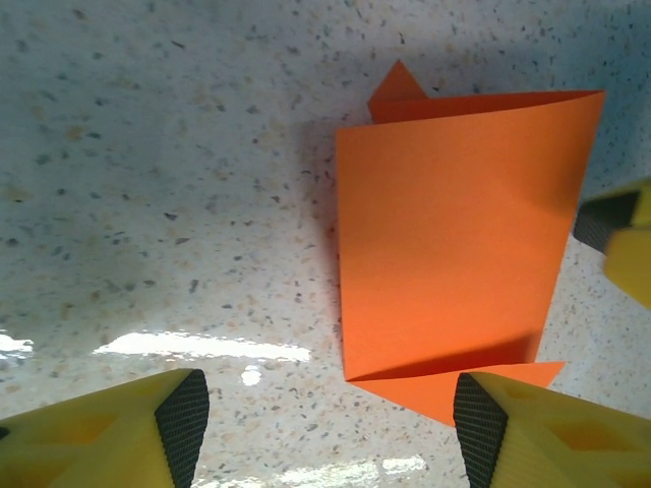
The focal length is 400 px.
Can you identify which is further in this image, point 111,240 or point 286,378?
point 286,378

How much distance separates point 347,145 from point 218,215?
0.042 metres

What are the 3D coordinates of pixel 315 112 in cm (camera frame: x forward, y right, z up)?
(12.1, -0.3, 4.0)

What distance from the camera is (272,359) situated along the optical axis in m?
0.137

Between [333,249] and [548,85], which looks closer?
[333,249]

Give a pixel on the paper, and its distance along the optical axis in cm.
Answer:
(458,234), 13.2 cm

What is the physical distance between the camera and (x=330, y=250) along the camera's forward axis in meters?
0.137

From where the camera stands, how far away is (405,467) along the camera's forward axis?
189 mm

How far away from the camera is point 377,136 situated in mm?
108

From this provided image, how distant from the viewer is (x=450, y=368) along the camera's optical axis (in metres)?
0.165

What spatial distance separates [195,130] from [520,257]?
0.393ft

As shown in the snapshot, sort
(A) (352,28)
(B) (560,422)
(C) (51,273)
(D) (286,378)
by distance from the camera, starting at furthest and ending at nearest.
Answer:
(D) (286,378) → (A) (352,28) → (C) (51,273) → (B) (560,422)

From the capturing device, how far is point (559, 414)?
0.069 metres

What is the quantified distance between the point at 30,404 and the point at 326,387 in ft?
0.306

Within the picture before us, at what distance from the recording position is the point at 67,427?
6.8 centimetres

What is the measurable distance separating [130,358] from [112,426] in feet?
0.169

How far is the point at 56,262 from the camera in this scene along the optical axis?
0.099m

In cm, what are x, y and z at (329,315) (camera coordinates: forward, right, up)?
(14.4, 0.1, -2.6)
